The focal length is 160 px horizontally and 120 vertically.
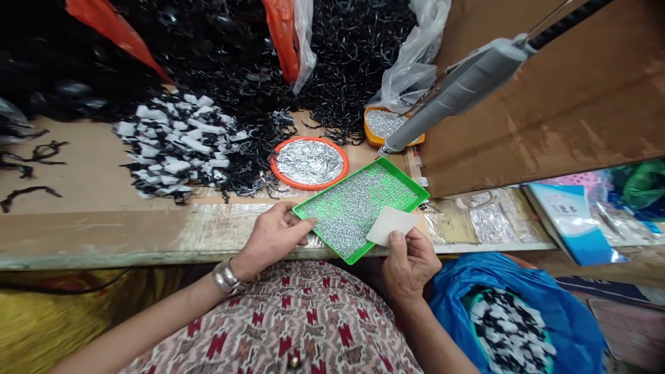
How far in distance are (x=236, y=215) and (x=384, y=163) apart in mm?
329

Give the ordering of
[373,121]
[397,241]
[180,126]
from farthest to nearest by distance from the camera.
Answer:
1. [373,121]
2. [180,126]
3. [397,241]

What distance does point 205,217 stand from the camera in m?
0.28

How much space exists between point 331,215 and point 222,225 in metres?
0.19

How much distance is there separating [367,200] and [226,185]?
0.27 m

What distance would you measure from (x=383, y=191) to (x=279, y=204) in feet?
0.71

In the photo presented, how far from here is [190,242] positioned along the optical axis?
10.07 inches

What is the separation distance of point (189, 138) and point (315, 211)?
0.901ft

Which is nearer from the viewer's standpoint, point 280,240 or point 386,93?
point 280,240

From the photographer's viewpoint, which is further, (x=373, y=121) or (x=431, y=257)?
(x=373, y=121)

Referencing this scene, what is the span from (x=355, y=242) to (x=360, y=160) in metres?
0.24

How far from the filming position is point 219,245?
0.26m

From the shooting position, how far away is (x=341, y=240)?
283 millimetres

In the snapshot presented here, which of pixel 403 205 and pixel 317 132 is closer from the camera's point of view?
pixel 403 205

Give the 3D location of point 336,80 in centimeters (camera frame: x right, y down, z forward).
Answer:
(1.8, -32.8, 38.4)

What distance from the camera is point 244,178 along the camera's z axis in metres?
0.29

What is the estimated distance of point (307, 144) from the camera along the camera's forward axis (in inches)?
13.78

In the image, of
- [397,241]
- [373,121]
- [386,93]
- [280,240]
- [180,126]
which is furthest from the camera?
[373,121]

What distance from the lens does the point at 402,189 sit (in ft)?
1.19

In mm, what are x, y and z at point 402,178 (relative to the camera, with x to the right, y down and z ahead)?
(167, -18, 368)

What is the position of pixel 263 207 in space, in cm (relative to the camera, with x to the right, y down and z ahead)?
(-12.1, 5.6, 29.8)

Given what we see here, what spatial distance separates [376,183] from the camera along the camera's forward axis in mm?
352

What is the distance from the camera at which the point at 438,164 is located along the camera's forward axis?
1.154 feet
